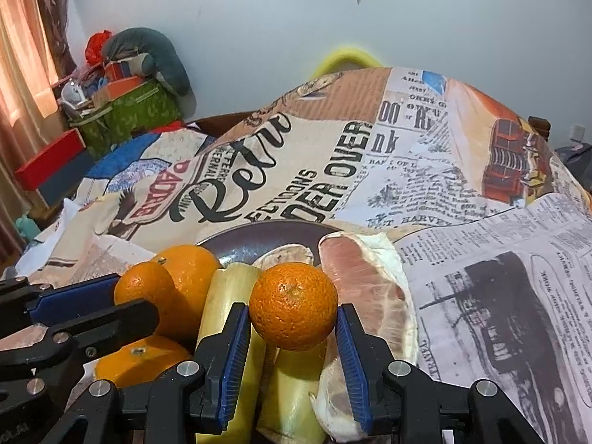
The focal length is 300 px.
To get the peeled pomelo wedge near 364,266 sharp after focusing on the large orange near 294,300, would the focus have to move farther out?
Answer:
Yes
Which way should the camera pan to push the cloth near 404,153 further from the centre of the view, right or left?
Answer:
Left
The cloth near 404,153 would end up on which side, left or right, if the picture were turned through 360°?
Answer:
Right
